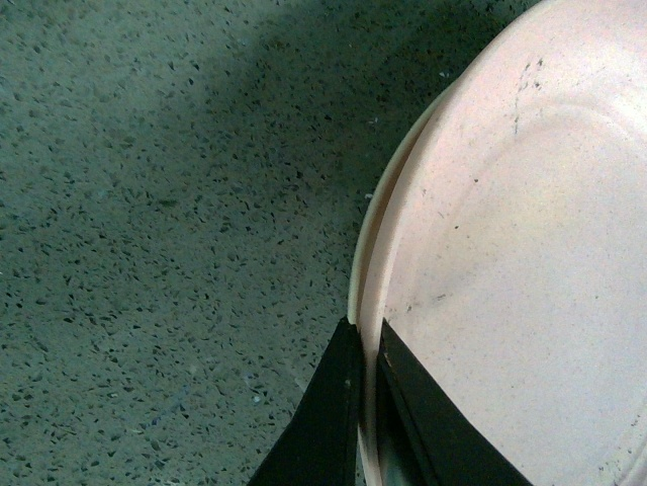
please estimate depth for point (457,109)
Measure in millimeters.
89
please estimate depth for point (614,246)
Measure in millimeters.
153
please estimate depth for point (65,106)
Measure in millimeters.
142
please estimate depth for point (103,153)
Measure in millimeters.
145
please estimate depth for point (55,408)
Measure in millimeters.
142
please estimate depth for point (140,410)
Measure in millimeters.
150
